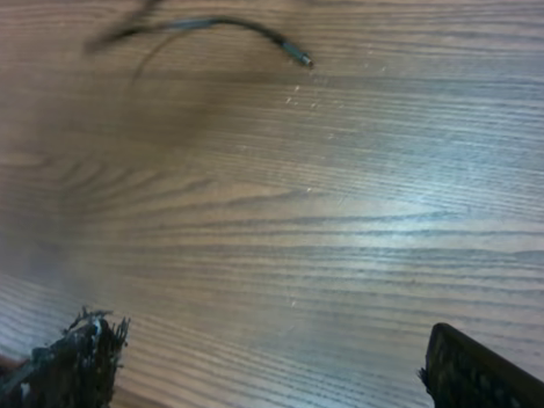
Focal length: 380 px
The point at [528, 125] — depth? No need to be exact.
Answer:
Close to 0.24 metres.
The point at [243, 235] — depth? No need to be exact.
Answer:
Close to 0.29 metres.
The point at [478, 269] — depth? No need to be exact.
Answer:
Close to 0.24 metres.
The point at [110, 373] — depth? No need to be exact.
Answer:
Close to 0.09 metres.
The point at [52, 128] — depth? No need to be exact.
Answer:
Close to 0.37 metres.
